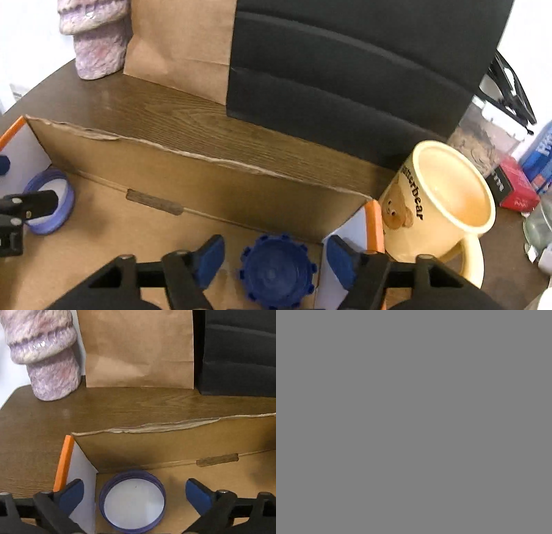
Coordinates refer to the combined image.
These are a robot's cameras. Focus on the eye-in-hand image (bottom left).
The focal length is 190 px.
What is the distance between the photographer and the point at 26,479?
0.23m

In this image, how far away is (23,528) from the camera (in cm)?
5.4

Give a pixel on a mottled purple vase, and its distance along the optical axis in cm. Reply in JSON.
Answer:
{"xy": [40, 347], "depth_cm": 27.4}

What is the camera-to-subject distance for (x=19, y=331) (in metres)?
0.24

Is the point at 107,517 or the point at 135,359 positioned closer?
the point at 107,517

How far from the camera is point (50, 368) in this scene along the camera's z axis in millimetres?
320

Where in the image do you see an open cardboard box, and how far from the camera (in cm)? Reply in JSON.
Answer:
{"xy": [188, 442], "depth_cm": 20.6}

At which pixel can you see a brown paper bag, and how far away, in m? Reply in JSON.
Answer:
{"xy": [136, 326], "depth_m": 0.299}

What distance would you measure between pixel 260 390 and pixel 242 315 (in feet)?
0.50

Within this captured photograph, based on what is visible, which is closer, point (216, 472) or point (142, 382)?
point (216, 472)

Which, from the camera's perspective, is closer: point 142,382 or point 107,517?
point 107,517

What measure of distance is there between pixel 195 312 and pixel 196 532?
31.5 cm

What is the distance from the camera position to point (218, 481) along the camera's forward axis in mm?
203

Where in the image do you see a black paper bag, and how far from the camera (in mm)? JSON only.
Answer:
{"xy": [257, 329], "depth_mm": 242}

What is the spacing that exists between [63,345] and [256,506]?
340 millimetres

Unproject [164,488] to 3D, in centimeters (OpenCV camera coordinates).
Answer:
(3.0, 7.4, 20.3)

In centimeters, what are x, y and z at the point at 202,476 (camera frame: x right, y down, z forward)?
(7.5, 6.3, 21.0)

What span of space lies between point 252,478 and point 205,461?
6.5 cm

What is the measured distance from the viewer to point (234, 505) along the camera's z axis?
81 millimetres

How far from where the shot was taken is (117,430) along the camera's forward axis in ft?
0.60

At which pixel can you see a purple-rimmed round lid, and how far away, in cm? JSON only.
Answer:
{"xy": [132, 502], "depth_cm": 18.7}

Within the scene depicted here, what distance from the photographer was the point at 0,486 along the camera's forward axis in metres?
0.22
